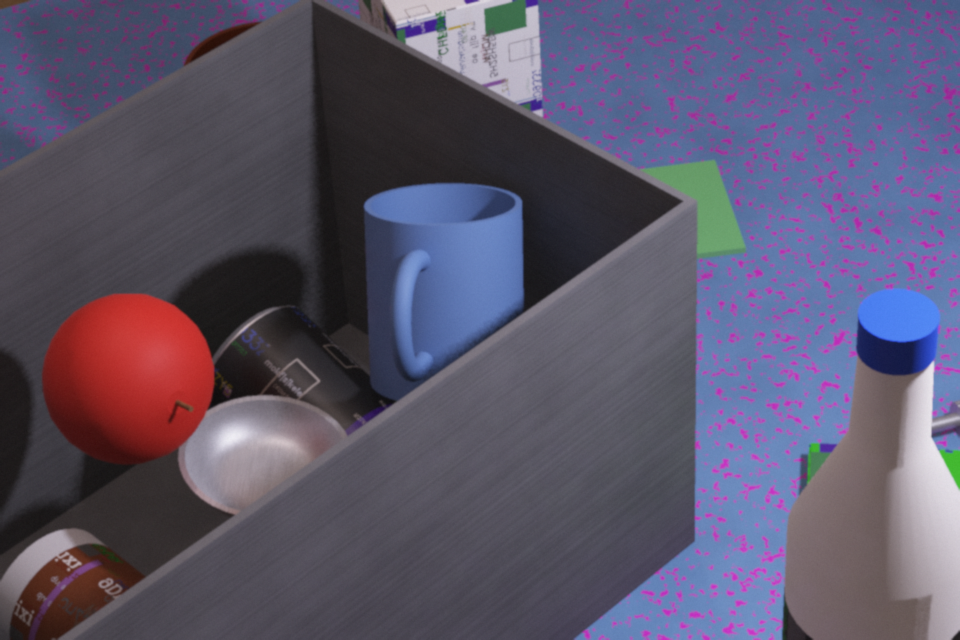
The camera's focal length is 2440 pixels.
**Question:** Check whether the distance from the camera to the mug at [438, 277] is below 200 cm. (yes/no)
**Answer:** yes

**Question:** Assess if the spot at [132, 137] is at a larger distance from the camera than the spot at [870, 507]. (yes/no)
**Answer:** yes

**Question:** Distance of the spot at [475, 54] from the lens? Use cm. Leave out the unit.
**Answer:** 127.1

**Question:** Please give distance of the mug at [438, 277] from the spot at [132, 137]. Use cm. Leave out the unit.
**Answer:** 17.5

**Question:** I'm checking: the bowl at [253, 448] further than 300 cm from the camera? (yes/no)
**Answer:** no

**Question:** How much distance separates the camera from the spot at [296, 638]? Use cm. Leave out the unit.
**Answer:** 102.4

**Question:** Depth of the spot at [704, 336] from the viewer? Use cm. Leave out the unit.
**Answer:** 136.2

